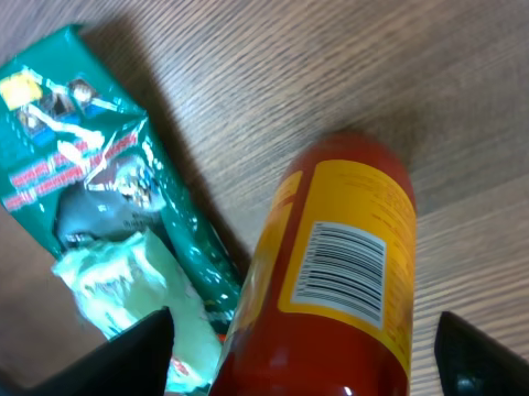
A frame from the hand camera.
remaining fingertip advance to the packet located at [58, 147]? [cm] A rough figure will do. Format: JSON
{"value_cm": 11}
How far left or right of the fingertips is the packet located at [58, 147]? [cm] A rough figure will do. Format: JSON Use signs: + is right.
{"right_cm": -13}
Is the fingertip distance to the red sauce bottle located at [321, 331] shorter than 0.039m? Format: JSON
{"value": true}
